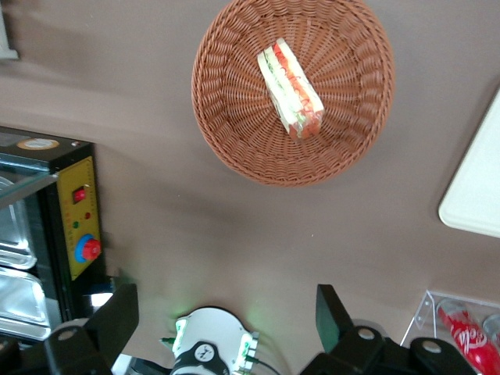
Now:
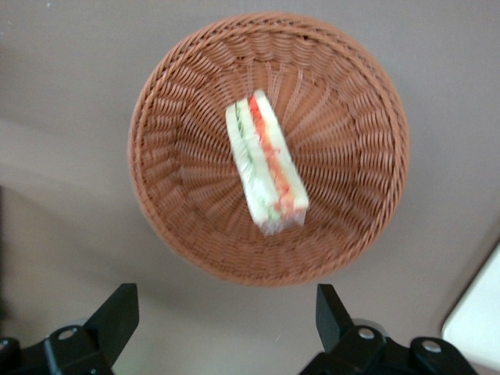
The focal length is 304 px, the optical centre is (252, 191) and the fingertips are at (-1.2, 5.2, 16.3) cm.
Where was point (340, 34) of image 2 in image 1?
out of view
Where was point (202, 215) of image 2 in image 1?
[247, 141]
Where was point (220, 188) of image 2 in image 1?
[259, 117]
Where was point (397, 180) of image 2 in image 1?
[387, 89]
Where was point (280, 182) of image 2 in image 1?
[303, 96]
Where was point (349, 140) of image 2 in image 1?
[350, 66]
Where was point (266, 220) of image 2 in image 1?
[296, 121]
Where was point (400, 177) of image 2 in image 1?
[389, 86]
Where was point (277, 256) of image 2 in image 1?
[306, 164]
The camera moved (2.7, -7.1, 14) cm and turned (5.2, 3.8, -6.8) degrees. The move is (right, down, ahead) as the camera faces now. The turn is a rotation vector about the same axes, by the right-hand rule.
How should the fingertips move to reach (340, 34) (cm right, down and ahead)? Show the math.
Match in image 1: out of view, so can't triangulate
Depth by eye: about 27.3 cm
Right of the camera = (x - centre x) * depth / focal length = (340 - 252) * 27.3 / 304 = 7.9 cm
Down from the camera = (y - centre y) * depth / focal length = (34 - 191) * 27.3 / 304 = -14.1 cm
Offset = (right, down, depth) - fingertips = (7.9, -14.1, 27.3) - (-1.2, 5.2, 16.3) = (9.1, -19.3, 11.0) cm
Would closing now pinch that exact spot? no
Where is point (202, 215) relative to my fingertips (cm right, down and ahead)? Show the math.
Match in image 1: (247, 141)
Lens distortion: small
Without the rotation = (247, 141) rotated by (-5.2, -3.8, 6.8) degrees = (231, 167)
Shift in y = 167 - 215 = -48 px
Pixels from centre = 167 - 191 = -24 px
Depth = (focal length * move down - pixels from centre * move ahead) / shift = (304 * (-7.1) - (-24) * 14) / (-48) = (-2158.4 - (-336)) / (-48) = -1822.4 / (-48) = 38.0 cm
Right of the camera = (x - centre x) * depth / focal length = (202 - 252) * 38.0 / 304 = -6.2 cm
Down from the camera = (y - centre y) * depth / focal length = (215 - 191) * 38.0 / 304 = 3.0 cm
Offset = (right, down, depth) - fingertips = (-6.2, 3.0, 38.0) - (-1.2, 5.2, 16.3) = (-5.0, -2.2, 21.7) cm
Would closing now pinch that exact spot? no
